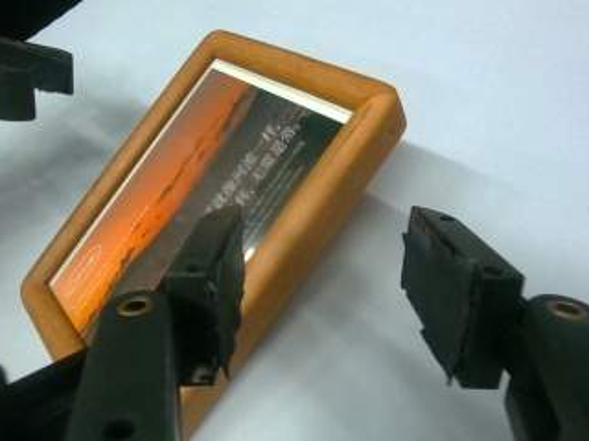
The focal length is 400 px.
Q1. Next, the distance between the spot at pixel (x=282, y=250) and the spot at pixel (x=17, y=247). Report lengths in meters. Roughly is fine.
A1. ~0.20 meters

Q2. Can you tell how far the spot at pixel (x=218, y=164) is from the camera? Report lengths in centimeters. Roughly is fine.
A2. Around 17 centimeters.

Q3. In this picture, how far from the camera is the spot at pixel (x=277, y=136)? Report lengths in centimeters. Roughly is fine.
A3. 16 centimeters.

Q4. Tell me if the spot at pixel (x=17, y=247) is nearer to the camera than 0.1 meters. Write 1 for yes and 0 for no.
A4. 0

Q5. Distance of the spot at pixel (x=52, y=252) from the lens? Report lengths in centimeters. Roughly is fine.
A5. Estimated at 19 centimeters.

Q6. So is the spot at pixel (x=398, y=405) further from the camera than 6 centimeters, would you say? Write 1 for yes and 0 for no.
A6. 1

